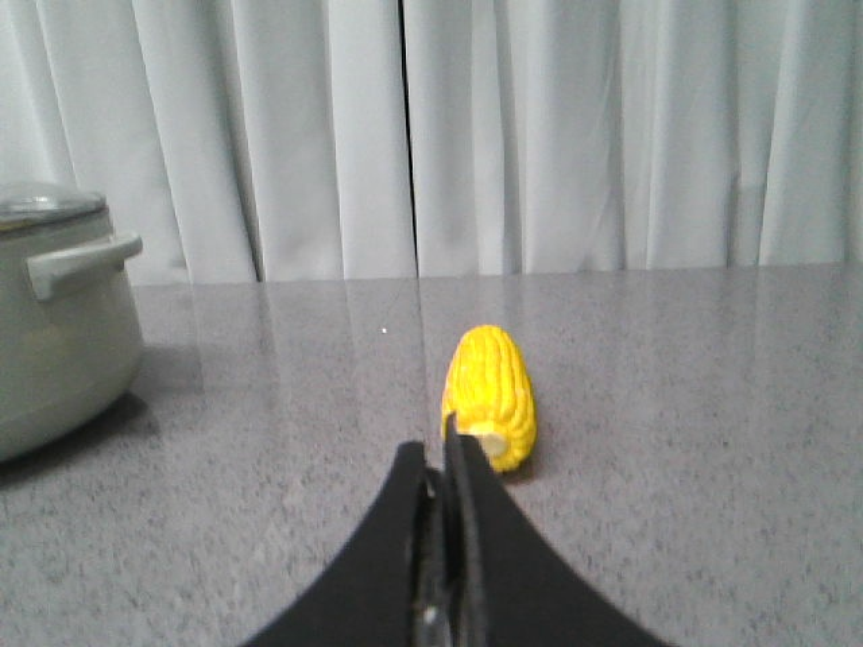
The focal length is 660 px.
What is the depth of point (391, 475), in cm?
9.8
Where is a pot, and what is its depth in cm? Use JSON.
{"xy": [70, 330], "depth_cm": 39.7}
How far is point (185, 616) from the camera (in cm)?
27.0
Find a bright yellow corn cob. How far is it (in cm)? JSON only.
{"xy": [490, 396], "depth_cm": 35.0}
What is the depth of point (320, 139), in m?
0.77
